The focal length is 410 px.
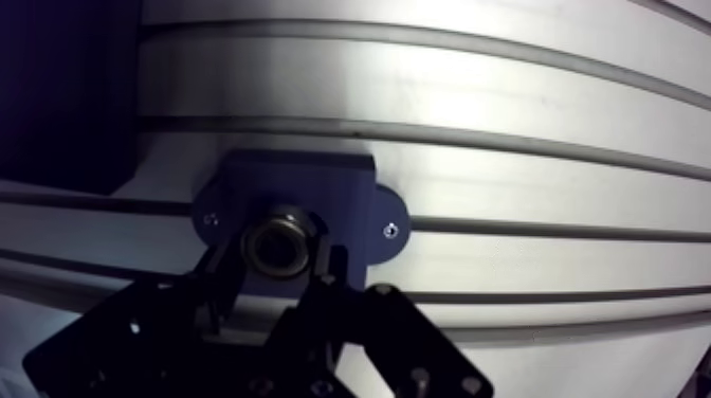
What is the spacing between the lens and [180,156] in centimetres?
20.7

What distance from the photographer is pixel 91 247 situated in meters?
0.230

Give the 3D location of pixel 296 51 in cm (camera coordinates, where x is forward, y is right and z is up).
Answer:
(18.6, -2.7, 7.7)

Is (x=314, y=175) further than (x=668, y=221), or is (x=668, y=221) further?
(x=668, y=221)

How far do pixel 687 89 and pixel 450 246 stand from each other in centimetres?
19.3

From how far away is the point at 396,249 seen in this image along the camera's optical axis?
0.216m

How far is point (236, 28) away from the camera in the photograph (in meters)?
0.184

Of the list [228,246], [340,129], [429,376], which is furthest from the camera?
[340,129]

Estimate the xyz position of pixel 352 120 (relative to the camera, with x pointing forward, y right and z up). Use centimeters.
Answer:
(20.0, 0.1, 4.5)

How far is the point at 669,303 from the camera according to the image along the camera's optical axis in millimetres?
253

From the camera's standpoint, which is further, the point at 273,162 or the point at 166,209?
the point at 166,209

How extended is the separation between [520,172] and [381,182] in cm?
7.8

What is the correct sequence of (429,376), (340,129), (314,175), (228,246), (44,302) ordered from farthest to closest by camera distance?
(44,302), (340,129), (314,175), (228,246), (429,376)

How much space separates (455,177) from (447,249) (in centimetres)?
4.4

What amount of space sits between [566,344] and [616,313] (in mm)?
52

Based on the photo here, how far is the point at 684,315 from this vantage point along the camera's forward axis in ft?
0.845

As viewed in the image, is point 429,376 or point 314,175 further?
point 314,175

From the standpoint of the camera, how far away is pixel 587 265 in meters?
0.235

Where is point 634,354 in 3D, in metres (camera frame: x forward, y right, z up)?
(0.256, 0.231, -0.117)

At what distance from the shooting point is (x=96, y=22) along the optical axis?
0.160 m

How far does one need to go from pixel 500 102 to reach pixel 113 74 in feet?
0.641

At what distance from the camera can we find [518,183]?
0.698ft

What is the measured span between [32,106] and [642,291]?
1.440ft
